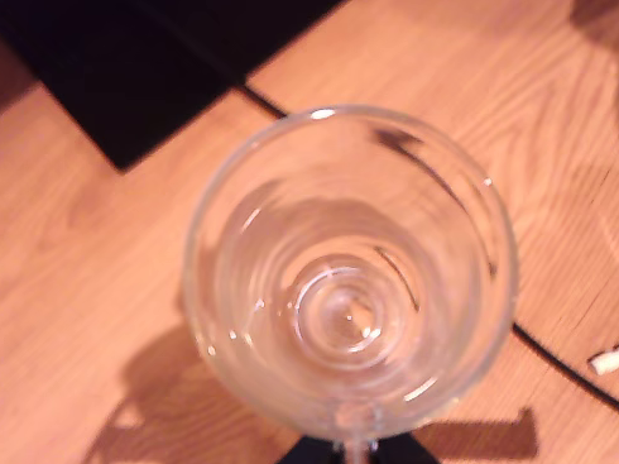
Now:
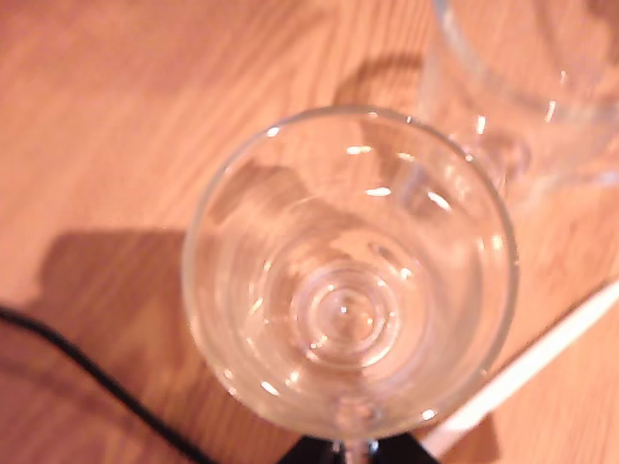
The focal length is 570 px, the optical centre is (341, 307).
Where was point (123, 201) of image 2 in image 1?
[450, 109]
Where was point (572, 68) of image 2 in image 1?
out of view
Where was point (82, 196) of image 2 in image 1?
[421, 101]
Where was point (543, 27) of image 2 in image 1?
out of view
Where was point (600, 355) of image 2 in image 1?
out of view
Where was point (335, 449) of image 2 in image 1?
moved
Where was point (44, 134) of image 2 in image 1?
[401, 53]
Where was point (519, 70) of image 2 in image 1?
out of view
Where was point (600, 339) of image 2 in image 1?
out of view
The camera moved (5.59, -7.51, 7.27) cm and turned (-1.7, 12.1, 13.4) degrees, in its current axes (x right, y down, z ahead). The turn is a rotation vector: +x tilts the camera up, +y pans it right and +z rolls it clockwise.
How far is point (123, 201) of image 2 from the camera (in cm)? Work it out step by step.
Same point in image 1: (450, 109)
Lens distortion: small
Without the rotation = (450, 109) rotated by (1.7, -12.1, -13.4) degrees = (279, 86)
Disparity in x = 279 − 123 = 156 px
Pixels from centre = 279 − 341 = -62 px
Depth = (focal length × move right − pixels from centre × move ahead) / disparity = (570 × 5.59 − (-62) × 7.27) / 156 = (3186.3 − (-450.74)) / 156 = 3637.04 / 156 = 23.3 cm
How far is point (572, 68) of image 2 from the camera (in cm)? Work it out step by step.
Same point in image 1: out of view, so can't triangulate
Depth ≈ 26.3 cm
